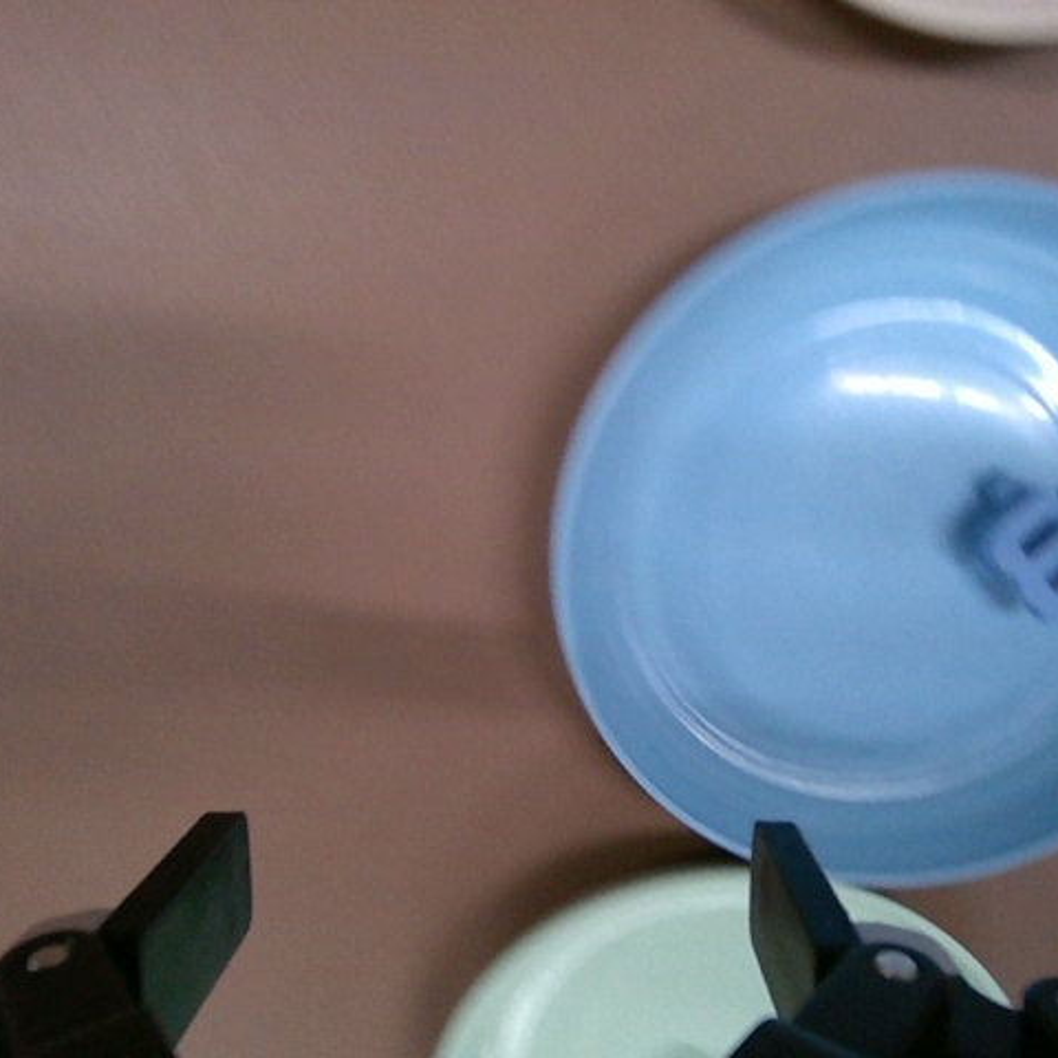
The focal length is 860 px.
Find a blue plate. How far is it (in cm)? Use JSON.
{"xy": [770, 574], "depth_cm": 25.0}
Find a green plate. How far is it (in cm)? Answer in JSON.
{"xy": [679, 984], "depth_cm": 28.7}
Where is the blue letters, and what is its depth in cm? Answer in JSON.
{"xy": [1034, 547], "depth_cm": 24.4}
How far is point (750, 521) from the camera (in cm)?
24.6
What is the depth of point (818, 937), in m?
0.115
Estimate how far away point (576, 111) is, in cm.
22.4
